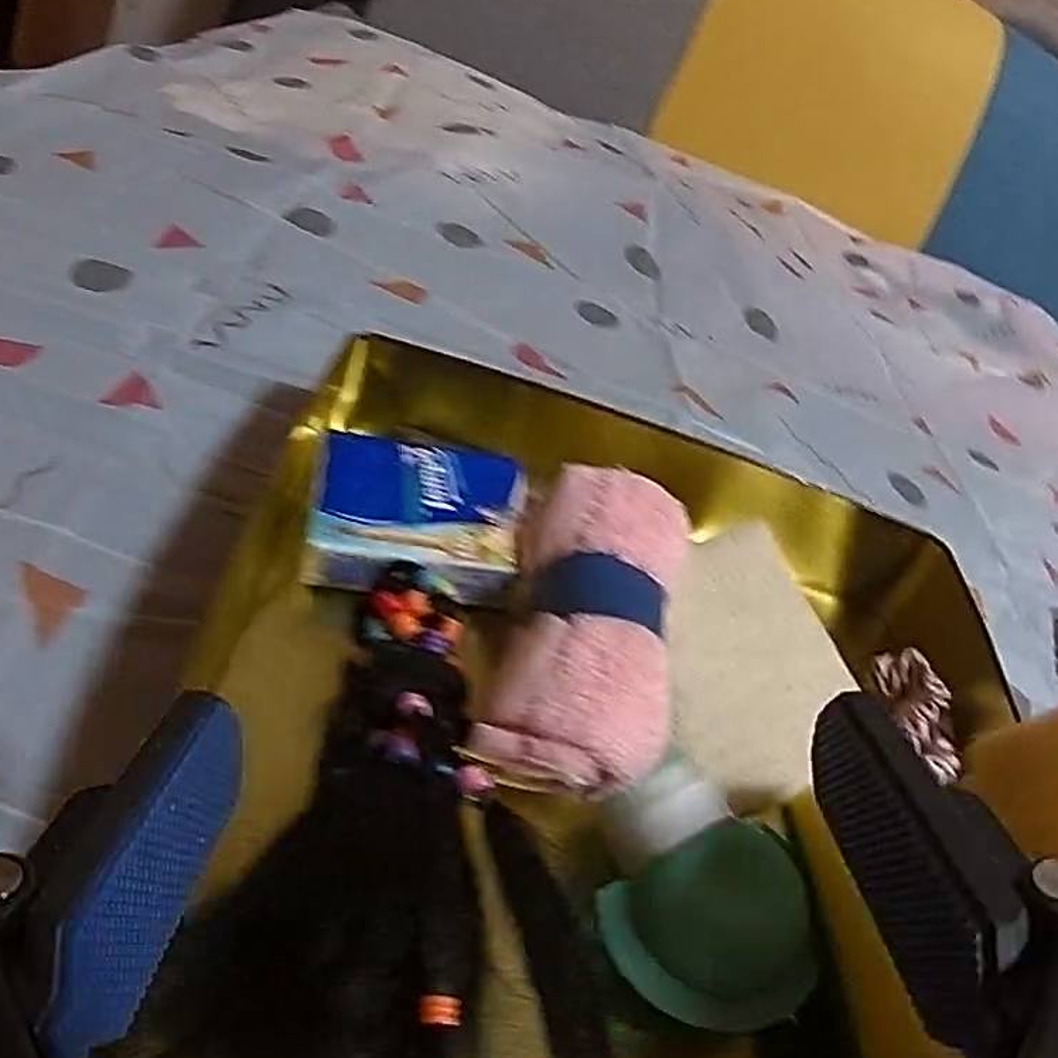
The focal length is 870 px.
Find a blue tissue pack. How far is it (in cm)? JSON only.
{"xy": [440, 508], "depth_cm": 28.6}
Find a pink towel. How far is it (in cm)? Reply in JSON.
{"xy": [582, 693], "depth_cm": 21.7}
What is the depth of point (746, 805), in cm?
25.9
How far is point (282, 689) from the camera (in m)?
0.246
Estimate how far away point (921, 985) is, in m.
0.073
